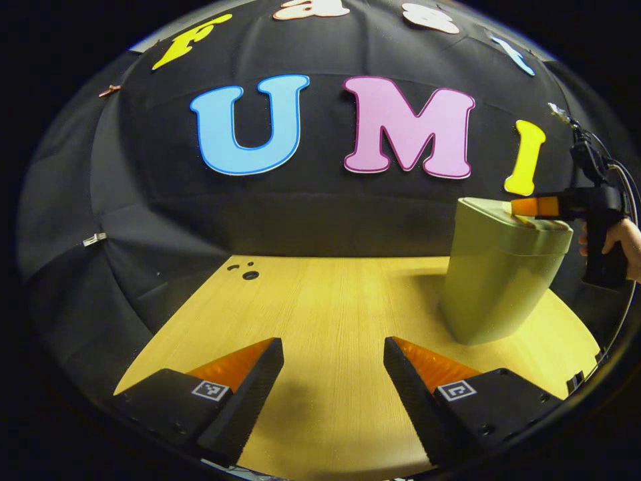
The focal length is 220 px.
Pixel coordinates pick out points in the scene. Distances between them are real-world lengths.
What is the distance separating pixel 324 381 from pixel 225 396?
0.301 metres

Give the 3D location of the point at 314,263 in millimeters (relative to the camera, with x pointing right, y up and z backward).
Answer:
(-22, -88, -714)

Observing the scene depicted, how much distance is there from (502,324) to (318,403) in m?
0.366

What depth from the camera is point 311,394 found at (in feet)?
0.863

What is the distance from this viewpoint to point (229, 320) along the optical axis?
44.4 centimetres

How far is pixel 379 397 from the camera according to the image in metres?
0.247

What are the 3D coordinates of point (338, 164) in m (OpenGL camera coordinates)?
(0.044, 0.220, -0.515)

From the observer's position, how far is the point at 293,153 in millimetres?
503

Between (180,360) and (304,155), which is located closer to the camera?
(180,360)

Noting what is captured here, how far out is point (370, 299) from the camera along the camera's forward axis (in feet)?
1.683

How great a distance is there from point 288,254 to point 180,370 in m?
0.521

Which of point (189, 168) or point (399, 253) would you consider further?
point (399, 253)

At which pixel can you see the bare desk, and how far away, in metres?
(328, 300), 0.521 metres

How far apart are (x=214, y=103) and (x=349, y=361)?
0.774 metres

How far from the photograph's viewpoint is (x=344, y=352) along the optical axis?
35.5 centimetres

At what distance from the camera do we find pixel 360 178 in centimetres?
52.9

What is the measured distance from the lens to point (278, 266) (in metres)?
0.697

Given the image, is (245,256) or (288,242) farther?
(245,256)

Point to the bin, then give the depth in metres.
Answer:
(495, 280), 0.237 metres
